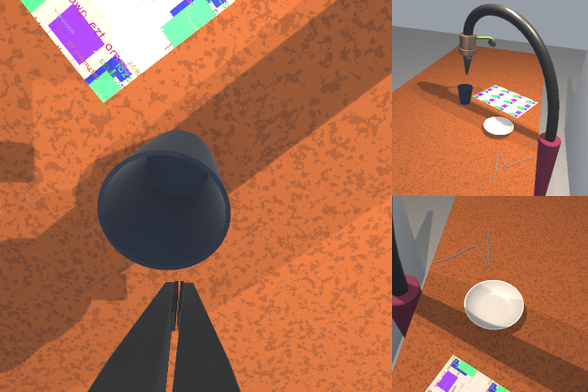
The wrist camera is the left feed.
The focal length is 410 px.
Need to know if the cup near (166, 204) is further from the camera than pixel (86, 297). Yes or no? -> no
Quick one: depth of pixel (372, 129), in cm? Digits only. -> 30.7
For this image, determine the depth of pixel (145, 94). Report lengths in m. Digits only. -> 0.307
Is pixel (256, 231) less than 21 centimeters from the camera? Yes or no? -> no
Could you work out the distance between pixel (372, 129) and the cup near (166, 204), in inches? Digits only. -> 6.6
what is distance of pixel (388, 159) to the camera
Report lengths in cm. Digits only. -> 31.5
